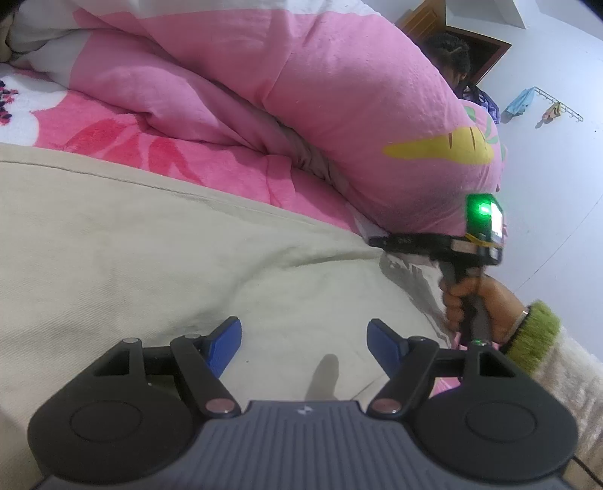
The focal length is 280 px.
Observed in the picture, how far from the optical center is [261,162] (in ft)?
0.989

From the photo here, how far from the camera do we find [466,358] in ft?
0.257

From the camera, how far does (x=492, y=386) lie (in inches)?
2.37

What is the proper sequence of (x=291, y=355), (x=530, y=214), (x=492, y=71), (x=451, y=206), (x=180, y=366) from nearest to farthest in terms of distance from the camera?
(x=180, y=366), (x=291, y=355), (x=451, y=206), (x=530, y=214), (x=492, y=71)

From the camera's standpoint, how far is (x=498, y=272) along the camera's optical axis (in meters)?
1.220

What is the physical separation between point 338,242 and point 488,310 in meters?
0.196

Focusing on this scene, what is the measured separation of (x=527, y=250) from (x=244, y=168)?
1.472 meters

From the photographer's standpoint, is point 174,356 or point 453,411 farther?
point 174,356

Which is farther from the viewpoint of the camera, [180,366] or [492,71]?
[492,71]

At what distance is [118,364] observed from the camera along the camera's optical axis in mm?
74

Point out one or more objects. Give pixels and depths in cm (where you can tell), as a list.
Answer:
- wall rack (570,112)
- beige cotton garment (158,256): 13.4 cm
- fuzzy green cuff (535,332): 22.7 cm
- pink flowered bedsheet (113,140): 17.4 cm

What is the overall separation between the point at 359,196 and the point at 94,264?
34.8 centimetres

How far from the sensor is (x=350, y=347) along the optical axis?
0.629 ft

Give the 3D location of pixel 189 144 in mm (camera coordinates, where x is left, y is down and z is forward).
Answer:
(111, -111, 240)

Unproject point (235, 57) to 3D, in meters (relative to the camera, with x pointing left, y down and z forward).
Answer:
(0.063, -0.187, 0.205)

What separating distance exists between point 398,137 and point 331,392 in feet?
0.864

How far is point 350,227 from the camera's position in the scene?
0.361 metres

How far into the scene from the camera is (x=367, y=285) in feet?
0.885
